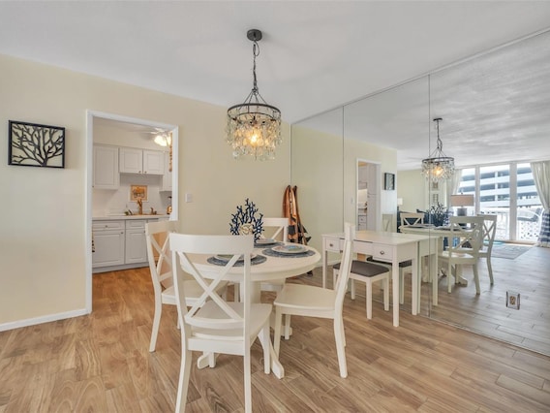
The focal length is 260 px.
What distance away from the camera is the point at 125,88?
286 centimetres

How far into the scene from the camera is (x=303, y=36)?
6.68 feet

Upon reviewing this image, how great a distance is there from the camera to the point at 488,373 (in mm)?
1728

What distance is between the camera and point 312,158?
4157 mm

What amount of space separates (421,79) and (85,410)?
3712mm

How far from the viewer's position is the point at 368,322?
98.5 inches

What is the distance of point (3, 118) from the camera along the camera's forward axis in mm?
2302

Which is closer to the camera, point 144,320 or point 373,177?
point 144,320

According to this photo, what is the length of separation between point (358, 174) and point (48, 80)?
3587mm

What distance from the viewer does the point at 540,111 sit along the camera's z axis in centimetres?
204

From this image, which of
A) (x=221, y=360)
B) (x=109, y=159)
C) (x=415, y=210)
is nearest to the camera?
(x=221, y=360)

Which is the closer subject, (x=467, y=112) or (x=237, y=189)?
(x=467, y=112)

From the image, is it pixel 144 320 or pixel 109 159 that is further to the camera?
pixel 109 159

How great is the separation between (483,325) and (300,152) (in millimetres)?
3095

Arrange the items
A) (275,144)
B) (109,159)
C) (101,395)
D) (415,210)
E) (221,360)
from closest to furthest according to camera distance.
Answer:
(101,395), (221,360), (275,144), (415,210), (109,159)

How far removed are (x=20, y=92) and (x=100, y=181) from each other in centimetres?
230

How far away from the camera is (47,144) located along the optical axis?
2455mm

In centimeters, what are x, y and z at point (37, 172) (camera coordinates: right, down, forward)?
(-225, -33, 244)

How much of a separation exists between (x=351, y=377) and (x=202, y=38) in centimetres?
270

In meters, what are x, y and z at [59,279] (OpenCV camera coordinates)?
(-2.11, 0.72, 2.54)

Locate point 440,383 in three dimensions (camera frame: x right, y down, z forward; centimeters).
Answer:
(103, 111, 164)

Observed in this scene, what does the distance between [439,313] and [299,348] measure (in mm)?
1502

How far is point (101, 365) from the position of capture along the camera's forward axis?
181 centimetres
